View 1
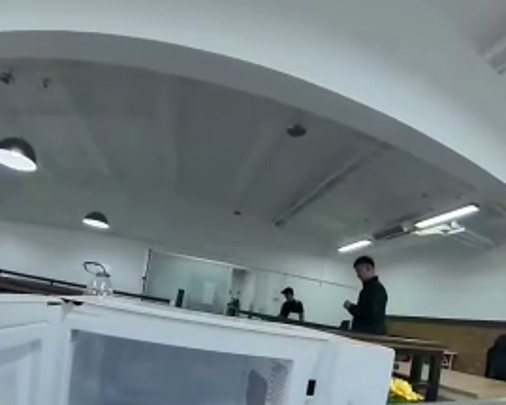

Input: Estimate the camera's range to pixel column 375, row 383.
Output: 0.31 m.
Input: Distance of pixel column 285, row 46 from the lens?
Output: 1.47 m.
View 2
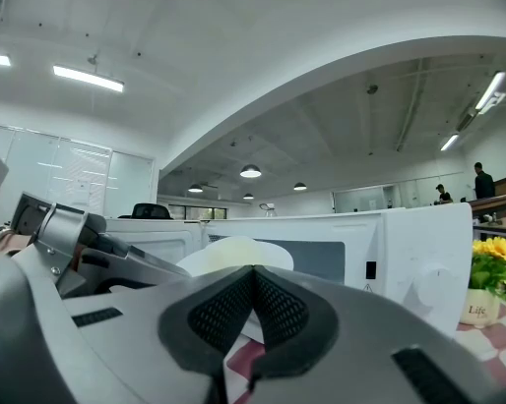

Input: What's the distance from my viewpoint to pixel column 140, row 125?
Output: 2.49 m.
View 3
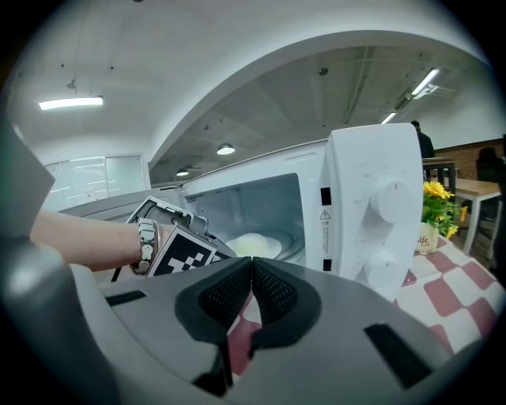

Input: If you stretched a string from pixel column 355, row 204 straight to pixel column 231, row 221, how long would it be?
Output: 0.43 m.
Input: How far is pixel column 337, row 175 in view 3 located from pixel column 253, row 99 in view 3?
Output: 3.38 m.
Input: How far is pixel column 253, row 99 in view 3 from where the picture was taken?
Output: 2.40 m.
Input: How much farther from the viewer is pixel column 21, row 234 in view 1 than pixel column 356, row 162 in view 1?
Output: 0.85 m.
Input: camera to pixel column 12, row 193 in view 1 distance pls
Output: 4.47 m.
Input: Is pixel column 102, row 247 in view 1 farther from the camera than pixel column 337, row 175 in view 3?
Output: Yes.
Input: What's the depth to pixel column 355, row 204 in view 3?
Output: 0.09 m.
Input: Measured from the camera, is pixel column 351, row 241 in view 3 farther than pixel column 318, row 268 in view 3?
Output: No.
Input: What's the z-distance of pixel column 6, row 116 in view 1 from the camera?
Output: 3.10 m.
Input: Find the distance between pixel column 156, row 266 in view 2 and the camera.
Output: 0.11 m.
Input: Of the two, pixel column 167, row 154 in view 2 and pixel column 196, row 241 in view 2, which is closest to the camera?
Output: Pixel column 196, row 241 in view 2.
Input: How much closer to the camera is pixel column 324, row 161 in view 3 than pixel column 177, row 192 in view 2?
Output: 4.68 m.
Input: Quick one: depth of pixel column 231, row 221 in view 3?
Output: 0.47 m.
